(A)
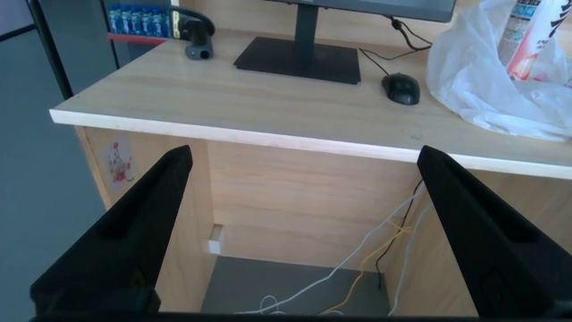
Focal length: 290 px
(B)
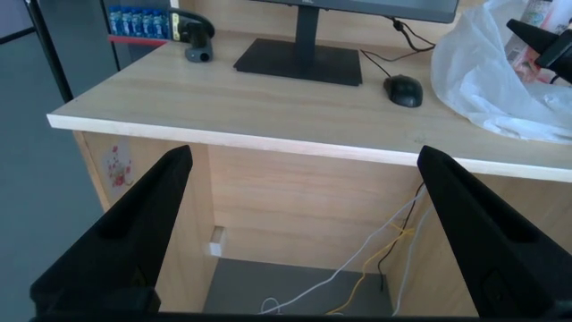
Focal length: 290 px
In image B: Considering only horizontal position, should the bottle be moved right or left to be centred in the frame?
right
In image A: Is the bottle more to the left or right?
right
